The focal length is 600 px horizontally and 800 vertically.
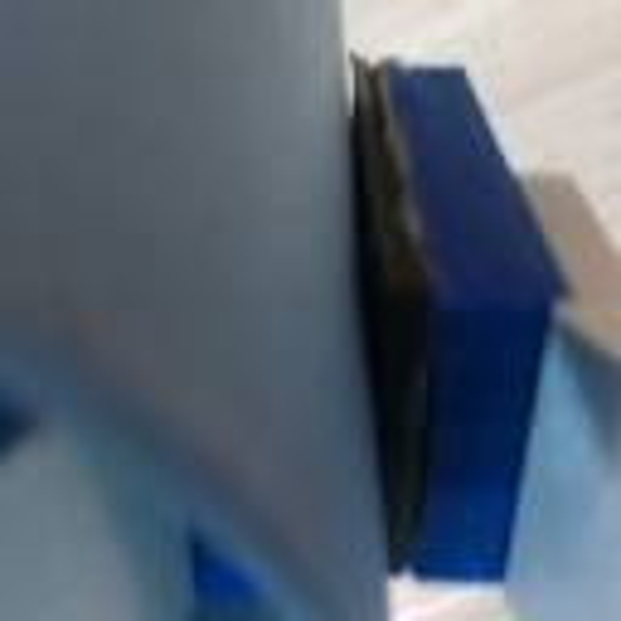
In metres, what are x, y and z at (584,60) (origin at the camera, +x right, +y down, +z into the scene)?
(0.065, -0.044, 0.144)

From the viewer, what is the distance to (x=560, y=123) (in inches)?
5.99

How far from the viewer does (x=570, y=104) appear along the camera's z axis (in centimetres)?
15.0

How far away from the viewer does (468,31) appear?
0.449 feet

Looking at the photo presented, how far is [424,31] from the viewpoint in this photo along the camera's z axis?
13.6 centimetres

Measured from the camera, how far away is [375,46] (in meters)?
0.14

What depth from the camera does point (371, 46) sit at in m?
0.14

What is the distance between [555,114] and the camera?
5.92 inches

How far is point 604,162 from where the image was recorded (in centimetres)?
16.0

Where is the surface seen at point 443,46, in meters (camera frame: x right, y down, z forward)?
(0.030, -0.045, 0.138)

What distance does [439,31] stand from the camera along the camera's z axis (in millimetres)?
136

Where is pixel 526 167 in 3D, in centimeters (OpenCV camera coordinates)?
(5.6, -2.8, 15.8)

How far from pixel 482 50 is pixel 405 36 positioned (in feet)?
0.06
